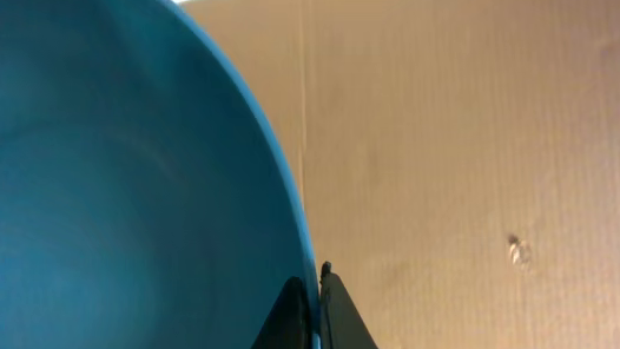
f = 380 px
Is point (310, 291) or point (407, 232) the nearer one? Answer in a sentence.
Point (310, 291) is closer.
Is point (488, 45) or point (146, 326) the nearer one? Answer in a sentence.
Point (146, 326) is closer.
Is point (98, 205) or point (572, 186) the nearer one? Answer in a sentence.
Point (98, 205) is closer.
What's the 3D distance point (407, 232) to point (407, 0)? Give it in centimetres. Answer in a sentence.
That's roughly 22.2 centimeters.
